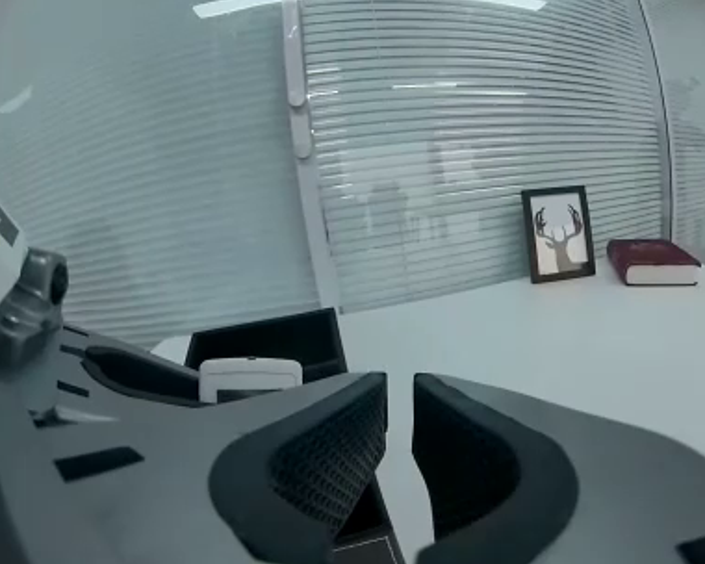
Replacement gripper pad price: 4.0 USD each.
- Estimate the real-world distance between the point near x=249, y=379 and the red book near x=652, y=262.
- roughly 0.689 meters
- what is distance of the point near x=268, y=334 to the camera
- roughly 0.259 meters
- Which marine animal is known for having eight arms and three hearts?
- The octopus has eight arms and three hearts.
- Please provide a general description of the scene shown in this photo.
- The photo shows a white tabletop viewed from behind a pair of dark gripper fingers. A framed picture and a thick book stand toward the right, while a black open object and a white device are partly visible on the left. Behind the table are glass panels with horizontal blinds.
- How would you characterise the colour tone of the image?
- The image has a cool, slightly blue-green tone.
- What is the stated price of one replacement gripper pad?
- The stated price is 4.0 USD for each pad.
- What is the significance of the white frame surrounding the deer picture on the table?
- The frame surrounding the deer picture is black, not white.
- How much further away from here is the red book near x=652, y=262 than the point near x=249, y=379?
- roughly 0.229 meters
